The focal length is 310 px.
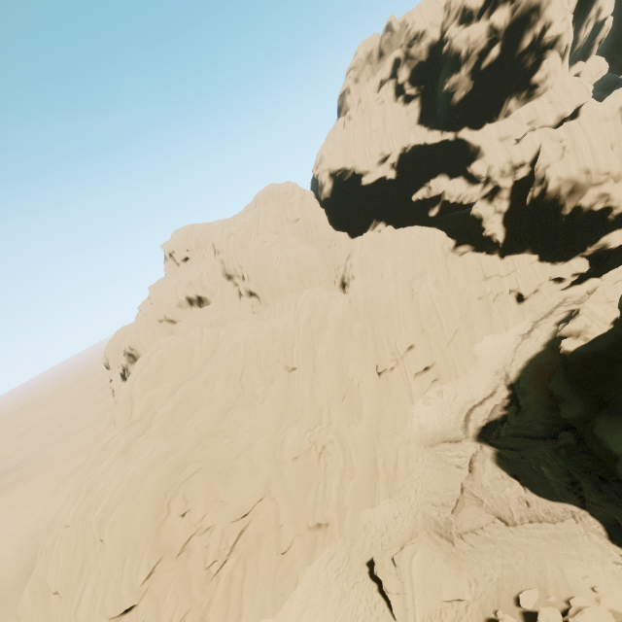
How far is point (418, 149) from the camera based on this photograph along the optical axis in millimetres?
41531

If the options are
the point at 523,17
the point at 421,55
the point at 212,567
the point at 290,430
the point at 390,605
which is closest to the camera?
the point at 390,605

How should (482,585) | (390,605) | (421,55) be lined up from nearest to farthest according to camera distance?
(482,585)
(390,605)
(421,55)

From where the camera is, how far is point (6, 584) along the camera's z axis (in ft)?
93.9

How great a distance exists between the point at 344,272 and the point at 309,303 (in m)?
10.6

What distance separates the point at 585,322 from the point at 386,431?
16305 mm

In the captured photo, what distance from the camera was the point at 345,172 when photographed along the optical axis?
48281 mm

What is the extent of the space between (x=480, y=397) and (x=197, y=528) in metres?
24.1

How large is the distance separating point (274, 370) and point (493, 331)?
23.7m

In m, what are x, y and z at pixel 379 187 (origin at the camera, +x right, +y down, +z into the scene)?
(10.42, -18.85, 47.31)

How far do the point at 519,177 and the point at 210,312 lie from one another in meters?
39.8

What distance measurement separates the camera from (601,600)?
42.1 ft

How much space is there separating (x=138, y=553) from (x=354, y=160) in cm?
4944

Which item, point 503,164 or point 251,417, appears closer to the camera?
point 251,417

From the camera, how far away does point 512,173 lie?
34188mm

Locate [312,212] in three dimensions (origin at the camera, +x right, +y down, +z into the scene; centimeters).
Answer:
(24, -1627, 5128)

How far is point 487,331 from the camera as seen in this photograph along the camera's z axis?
33.5 m

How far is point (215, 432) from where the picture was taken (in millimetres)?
22688

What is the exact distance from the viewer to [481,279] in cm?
3712

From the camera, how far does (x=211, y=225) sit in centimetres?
5378

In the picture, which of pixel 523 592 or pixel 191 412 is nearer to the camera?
pixel 523 592

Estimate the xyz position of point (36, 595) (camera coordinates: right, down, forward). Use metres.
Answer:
(-15.50, 16.05, 17.56)

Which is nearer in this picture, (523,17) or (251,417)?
(251,417)
